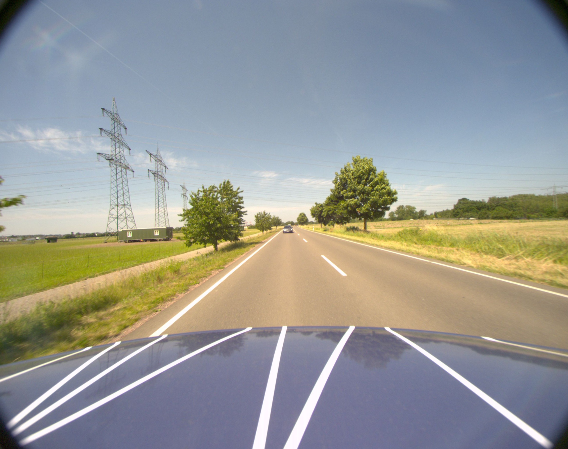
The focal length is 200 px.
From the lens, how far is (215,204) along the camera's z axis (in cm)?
1370

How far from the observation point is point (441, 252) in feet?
31.0

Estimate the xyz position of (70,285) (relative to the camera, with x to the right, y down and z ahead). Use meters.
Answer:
(-11.30, 3.10, 10.52)

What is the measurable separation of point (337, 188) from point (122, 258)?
24071 mm

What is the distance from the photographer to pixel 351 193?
22.6 metres

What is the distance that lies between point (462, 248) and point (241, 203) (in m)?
13.6

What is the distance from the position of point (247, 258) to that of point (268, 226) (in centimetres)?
3522

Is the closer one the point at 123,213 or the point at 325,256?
the point at 325,256

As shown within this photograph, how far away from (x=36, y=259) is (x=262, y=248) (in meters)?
26.9

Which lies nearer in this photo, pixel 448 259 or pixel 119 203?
pixel 448 259

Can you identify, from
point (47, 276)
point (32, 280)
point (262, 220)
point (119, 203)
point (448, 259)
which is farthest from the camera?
point (119, 203)

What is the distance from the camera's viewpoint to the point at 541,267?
6.00 meters

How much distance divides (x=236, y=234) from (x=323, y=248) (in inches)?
266

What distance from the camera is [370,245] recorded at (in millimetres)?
14207

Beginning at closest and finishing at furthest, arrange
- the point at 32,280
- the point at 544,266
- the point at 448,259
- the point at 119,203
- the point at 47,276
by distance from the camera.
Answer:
1. the point at 544,266
2. the point at 448,259
3. the point at 32,280
4. the point at 47,276
5. the point at 119,203

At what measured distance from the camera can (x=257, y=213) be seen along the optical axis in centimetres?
4655

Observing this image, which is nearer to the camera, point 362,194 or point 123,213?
point 362,194

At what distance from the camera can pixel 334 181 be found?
25.5 m

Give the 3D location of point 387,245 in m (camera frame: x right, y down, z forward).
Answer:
(6.97, 1.27, 13.65)

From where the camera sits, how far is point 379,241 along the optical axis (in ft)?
53.8

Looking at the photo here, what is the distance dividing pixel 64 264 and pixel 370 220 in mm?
29679

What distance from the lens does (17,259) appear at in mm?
22112

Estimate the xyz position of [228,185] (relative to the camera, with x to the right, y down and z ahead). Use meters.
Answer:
(-4.58, -3.31, 16.05)
